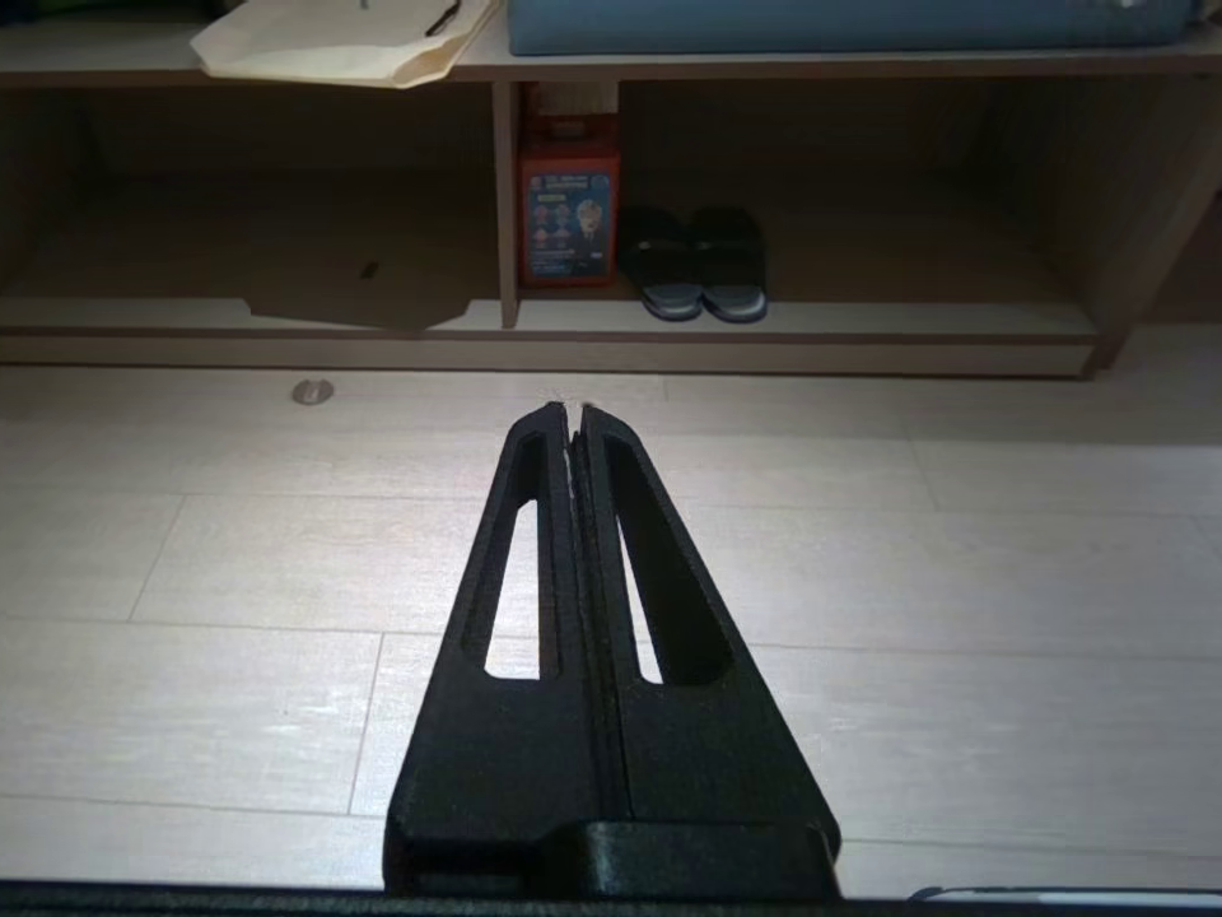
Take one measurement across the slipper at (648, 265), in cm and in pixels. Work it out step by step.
Real size ≈ 10.6 cm
Edge pixels: (621, 270), (694, 257)
Size in the image = sqrt((694 - 621)^2 + (270 - 257)^2) = 74 px
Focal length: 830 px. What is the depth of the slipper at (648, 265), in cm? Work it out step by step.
Depth = focal length * real size / size in the image = 830 * 10.6 / 74 = 118.9 cm
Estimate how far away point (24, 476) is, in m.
1.070
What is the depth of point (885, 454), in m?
1.049
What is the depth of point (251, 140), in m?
1.485
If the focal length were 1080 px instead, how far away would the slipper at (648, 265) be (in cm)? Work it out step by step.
Depth = focal length * real size / size in the image = 1080 * 10.6 / 74 = 154.7 cm
